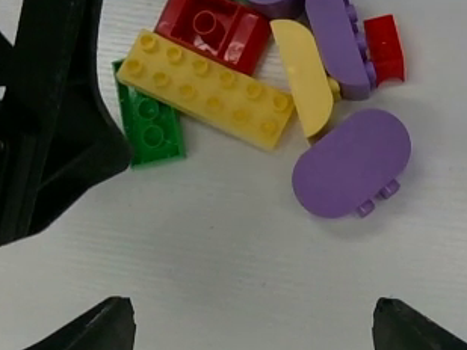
What is the maximum extent of the red lego at (206,23)?
[1] 0.4 inches [2] 1.3 inches [3] 2.3 inches [4] 0.7 inches

3

For a two-finger grasp, how wide is the red lego at (206,23)?
[1] 2.5 inches [2] 1.2 inches

2

